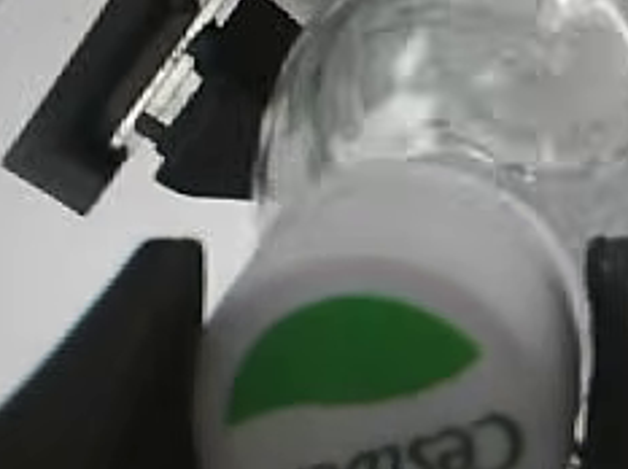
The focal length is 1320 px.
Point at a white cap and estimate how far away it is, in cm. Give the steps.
Position in the image: (392, 354)
Endpoints: (200, 360), (574, 407)
Span in the image = √((574 − 200)² + (407 − 360)²) = 377 px
Physical span ≈ 2.9 cm
Depth = focal length × physical span ÷ span in the image = 1320 × 2.9 ÷ 377 = 10.2 cm
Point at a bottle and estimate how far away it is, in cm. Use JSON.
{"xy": [499, 103], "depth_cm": 14.0}
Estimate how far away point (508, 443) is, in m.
0.10
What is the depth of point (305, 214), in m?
0.11
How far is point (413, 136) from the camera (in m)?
0.14
